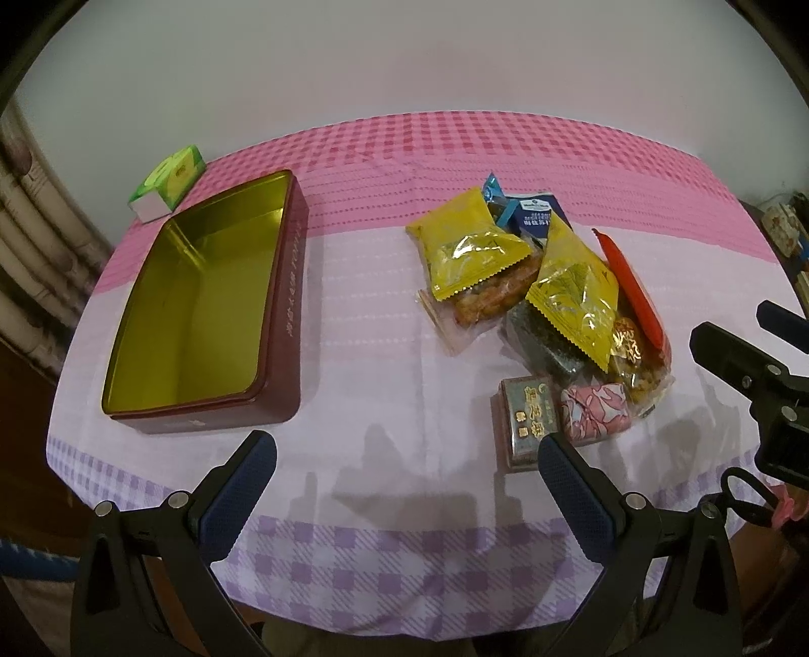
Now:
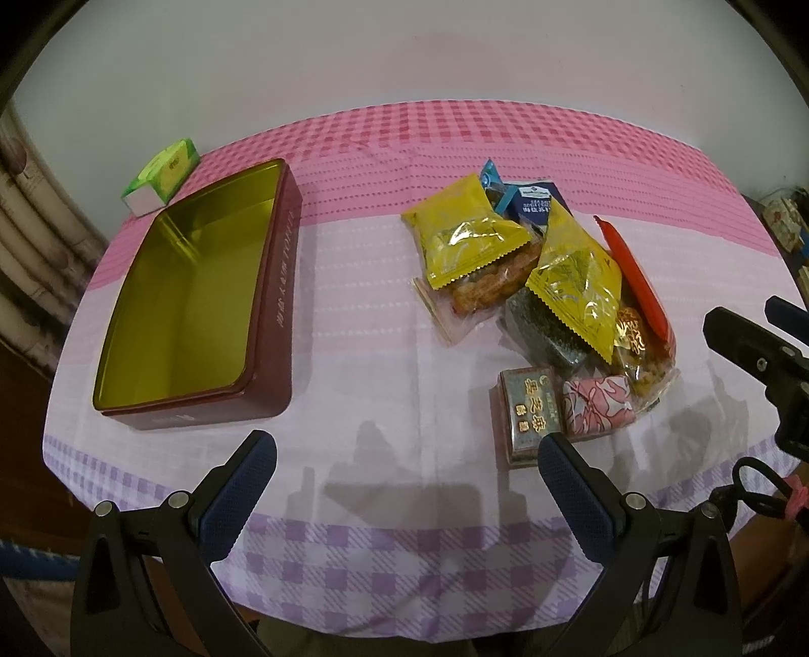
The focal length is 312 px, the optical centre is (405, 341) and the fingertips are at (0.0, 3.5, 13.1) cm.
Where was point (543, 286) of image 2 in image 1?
[542, 299]
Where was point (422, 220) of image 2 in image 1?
[426, 232]
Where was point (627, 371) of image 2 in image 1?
[623, 379]
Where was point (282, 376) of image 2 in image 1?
[291, 383]
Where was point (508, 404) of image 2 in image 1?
[508, 411]
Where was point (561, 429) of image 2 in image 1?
[559, 434]
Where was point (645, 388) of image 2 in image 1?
[641, 395]
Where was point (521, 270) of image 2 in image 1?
[522, 282]
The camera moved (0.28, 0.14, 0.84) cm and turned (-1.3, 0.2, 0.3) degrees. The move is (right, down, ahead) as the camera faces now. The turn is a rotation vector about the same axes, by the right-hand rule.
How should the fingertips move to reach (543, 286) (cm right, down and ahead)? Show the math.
Same point in image 1: (542, 299)
Lens distortion: small
Without the rotation = (542, 299) rotated by (1.3, -0.2, -0.3) degrees = (541, 291)
Shift in y = 291 - 286 = 5 px, too small to triangulate
Estimated depth ≈ 14.5 cm
Right of the camera ≈ 7.0 cm
Down from the camera ≈ -2.8 cm
From the fingertips = (right, down, depth) - fingertips = (7.0, -2.8, 14.5) - (0.0, 3.5, 13.1) = (7.0, -6.3, 1.4) cm
If I closed now, would that point be between the fingertips? no
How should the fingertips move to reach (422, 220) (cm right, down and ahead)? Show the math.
Same point in image 1: (426, 232)
Lens distortion: small
Without the rotation = (426, 232) rotated by (1.3, -0.2, -0.3) degrees = (424, 224)
Shift in y = 224 - 220 = 4 px, too small to triangulate
Estimated depth ≈ 21.9 cm
Right of the camera ≈ 1.3 cm
Down from the camera ≈ -9.0 cm
From the fingertips = (right, down, depth) - fingertips = (1.3, -9.0, 21.9) - (0.0, 3.5, 13.1) = (1.3, -12.5, 8.8) cm
If I closed now, would that point be between the fingertips? no
